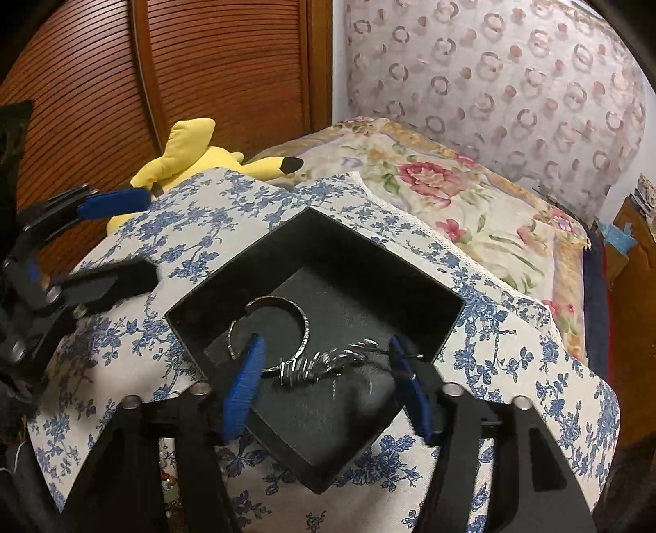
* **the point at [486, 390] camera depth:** 0.147 meters.
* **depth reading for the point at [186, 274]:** 0.220 meters.
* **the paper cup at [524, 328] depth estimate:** No paper cup in this image.
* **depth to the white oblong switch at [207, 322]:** White oblong switch not visible.
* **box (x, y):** [431, 320]
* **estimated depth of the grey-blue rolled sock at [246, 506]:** Not found.
